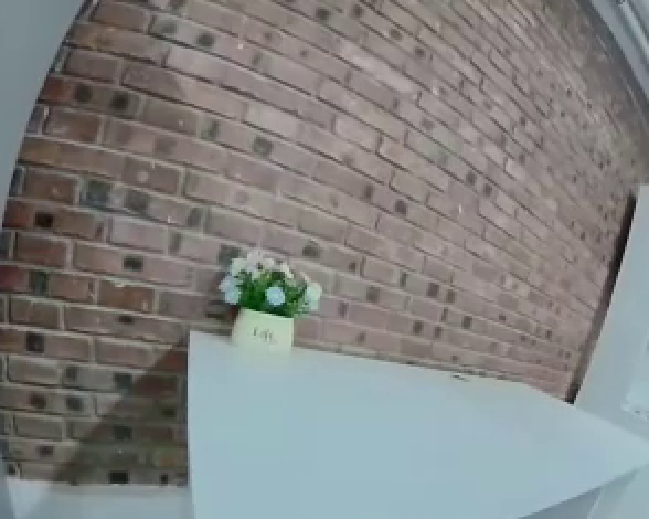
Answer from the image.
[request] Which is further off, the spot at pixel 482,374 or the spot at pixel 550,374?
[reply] The spot at pixel 550,374.
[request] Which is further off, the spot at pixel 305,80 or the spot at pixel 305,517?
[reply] The spot at pixel 305,80.
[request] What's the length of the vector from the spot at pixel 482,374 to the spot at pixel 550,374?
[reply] 53.1 cm.
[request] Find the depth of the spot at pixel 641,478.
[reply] 83.1 cm.
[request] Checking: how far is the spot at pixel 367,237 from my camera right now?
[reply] 83.8 cm.
